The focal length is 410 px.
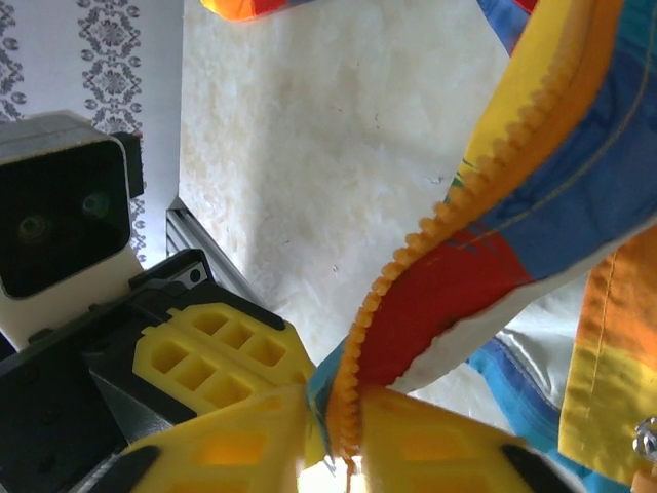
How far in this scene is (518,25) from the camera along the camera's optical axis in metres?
0.153

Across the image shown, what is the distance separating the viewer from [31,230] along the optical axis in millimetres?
113

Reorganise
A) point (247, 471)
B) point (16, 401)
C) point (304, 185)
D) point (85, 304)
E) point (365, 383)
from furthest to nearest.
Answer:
point (304, 185) → point (85, 304) → point (16, 401) → point (365, 383) → point (247, 471)

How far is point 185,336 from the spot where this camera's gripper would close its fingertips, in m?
0.060

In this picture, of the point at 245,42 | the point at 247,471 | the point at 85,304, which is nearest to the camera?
the point at 247,471

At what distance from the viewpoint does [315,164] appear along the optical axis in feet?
0.950

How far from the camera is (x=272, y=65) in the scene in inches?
12.75

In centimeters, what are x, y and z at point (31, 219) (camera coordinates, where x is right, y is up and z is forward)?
(-8.3, 0.9, 11.2)

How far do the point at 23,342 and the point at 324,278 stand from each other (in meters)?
0.195

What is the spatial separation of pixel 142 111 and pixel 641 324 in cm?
61.8

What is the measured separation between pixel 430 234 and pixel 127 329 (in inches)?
4.27

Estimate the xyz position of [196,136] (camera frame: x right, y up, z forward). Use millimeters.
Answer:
(-162, 141, 494)

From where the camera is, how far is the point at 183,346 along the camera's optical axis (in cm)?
12.7

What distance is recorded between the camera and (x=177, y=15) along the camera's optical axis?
0.547 m

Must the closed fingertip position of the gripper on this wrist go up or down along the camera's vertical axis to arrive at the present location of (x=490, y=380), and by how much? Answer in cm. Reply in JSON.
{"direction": "down", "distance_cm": 2.5}

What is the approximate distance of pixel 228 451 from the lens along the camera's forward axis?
7.2cm

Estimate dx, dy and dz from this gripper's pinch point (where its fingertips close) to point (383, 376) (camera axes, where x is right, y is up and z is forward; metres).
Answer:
(0.013, 0.005, 0.003)

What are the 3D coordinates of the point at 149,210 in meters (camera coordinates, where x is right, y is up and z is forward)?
(-0.284, 0.065, 0.636)

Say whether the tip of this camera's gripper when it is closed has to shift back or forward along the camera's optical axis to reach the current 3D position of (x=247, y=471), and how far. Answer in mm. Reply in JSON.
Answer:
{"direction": "back", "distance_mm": 35}

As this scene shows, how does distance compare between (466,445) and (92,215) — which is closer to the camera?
(466,445)

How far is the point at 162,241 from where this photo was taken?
0.669 metres

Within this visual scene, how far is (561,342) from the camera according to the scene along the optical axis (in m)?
0.160

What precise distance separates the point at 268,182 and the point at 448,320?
0.278 m

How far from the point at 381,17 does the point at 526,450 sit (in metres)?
0.225

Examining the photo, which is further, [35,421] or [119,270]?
[119,270]

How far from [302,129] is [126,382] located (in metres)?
0.227

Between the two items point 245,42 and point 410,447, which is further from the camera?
point 245,42
